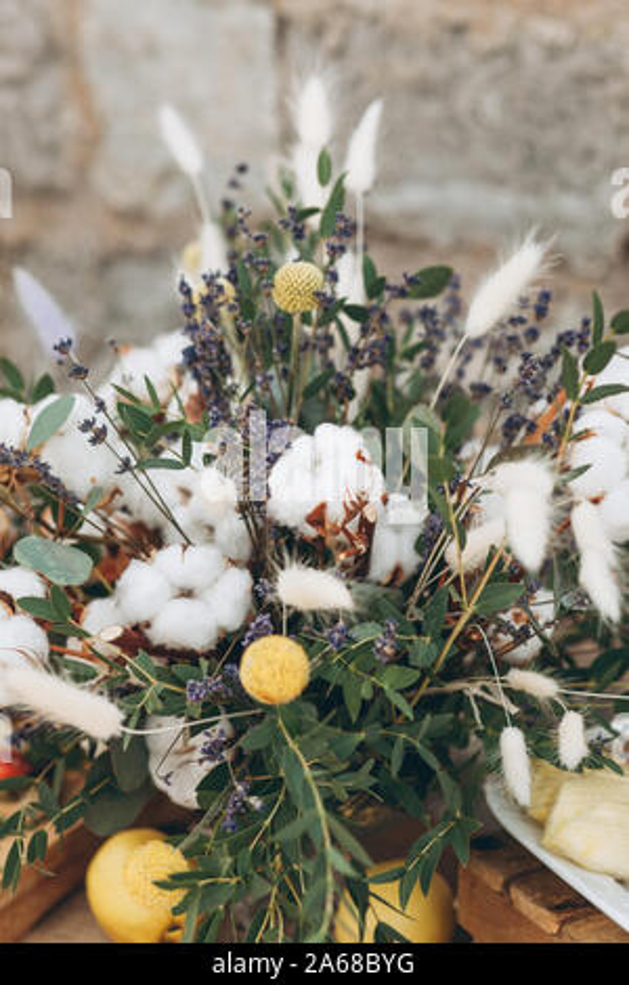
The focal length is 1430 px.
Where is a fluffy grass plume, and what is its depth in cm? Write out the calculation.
Pixel: (504, 288)
Opposite edges: (466, 336), (539, 242)
Size in the image = √((539 - 466)² + (336 - 242)²) = 119 px
Physical size ≈ 6.4 cm
Depth = focal length · physical size / size in the image = 1430 · 6.4 / 119 = 76.9 cm
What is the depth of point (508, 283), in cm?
76.2
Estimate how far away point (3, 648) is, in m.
0.762
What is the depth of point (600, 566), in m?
0.690
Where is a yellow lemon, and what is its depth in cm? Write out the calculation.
Pixel: (388, 910)
Opposite edges: (336, 914), (453, 908)
Size in the image = √((453 - 336)² + (914 - 908)²) = 117 px
Physical size ≈ 7.1 cm
Depth = focal length · physical size / size in the image = 1430 · 7.1 / 117 = 86.8 cm
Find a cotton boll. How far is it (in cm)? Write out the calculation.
Pixel: (323, 478)
Opposite edges: (269, 508), (367, 453)
Size in the image = √((367 - 269)² + (508 - 453)²) = 112 px
Physical size ≈ 6.0 cm
Depth = focal length · physical size / size in the image = 1430 · 6.0 / 112 = 76.6 cm
